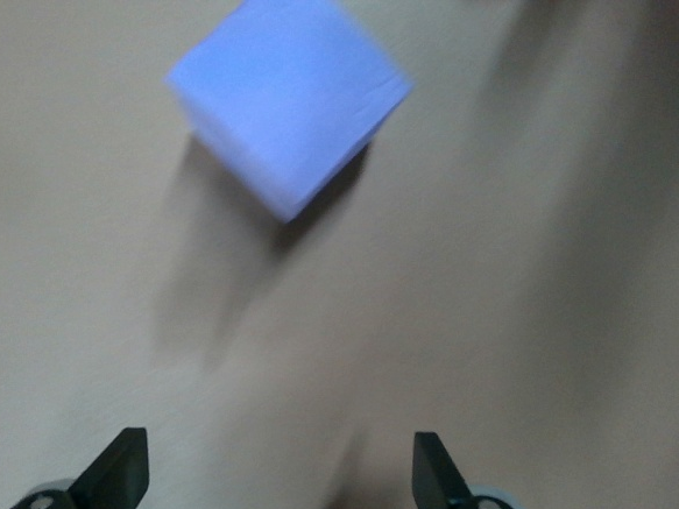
For alignment with the purple cube at pixel (289, 103), what lateral step should the arm take (centimetres)? 0.3 cm to the right
What up/down adjustment of the end effector, in its own frame, centers it on the purple cube at pixel (289, 103) (centimetres)? 12.4 cm up
